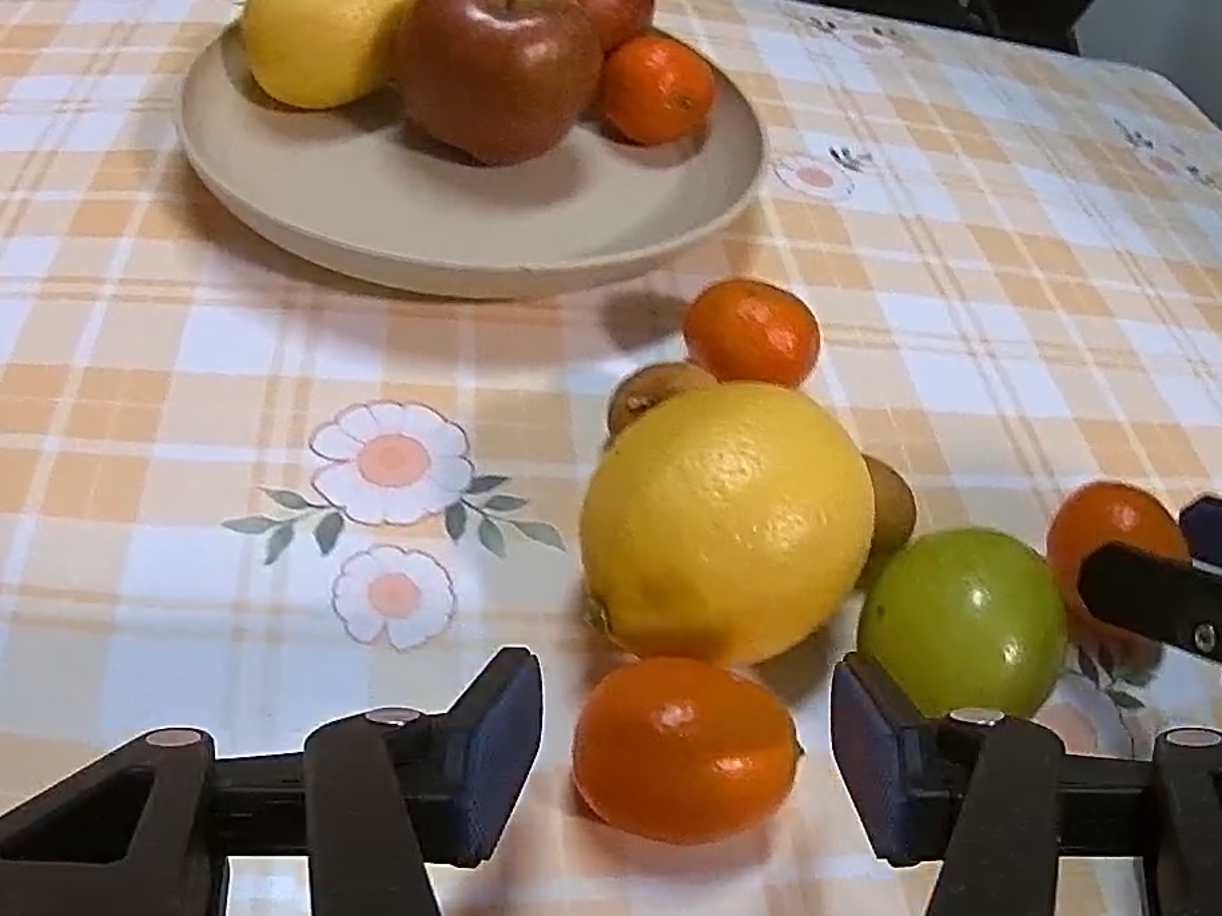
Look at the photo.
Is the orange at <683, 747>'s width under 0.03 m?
no

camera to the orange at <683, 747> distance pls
~0.168 m

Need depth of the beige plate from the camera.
~0.292 m

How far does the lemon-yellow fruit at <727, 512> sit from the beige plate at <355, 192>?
~0.177 m

